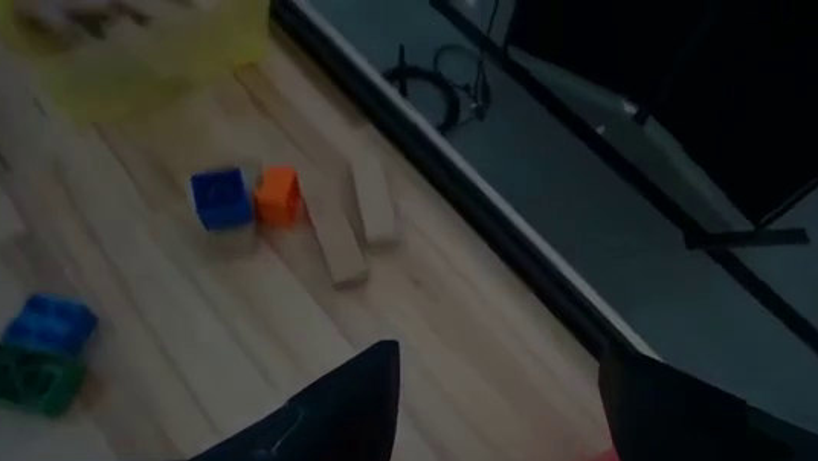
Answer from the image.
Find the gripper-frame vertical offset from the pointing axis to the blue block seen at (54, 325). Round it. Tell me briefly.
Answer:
Move the gripper 7 cm down.
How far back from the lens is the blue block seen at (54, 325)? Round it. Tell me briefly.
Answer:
29 cm or so.
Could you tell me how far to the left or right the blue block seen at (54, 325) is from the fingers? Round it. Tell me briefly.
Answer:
25 cm left.
